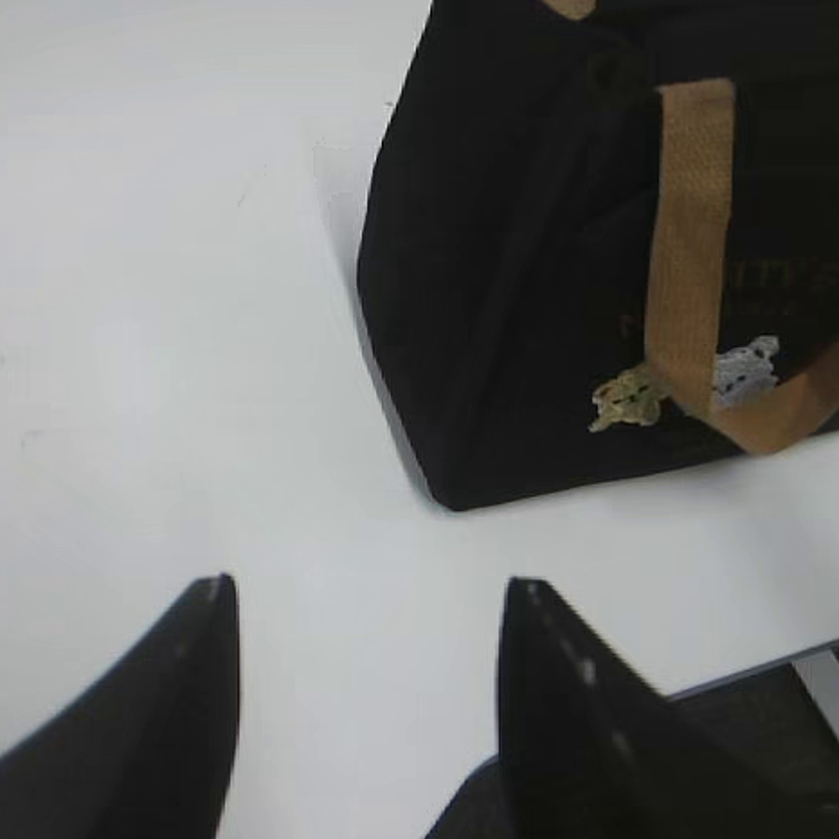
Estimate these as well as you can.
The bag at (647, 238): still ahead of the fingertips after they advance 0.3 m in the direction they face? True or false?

false

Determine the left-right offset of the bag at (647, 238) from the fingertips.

0.098 m right

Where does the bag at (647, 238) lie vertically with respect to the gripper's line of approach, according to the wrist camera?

0.015 m up

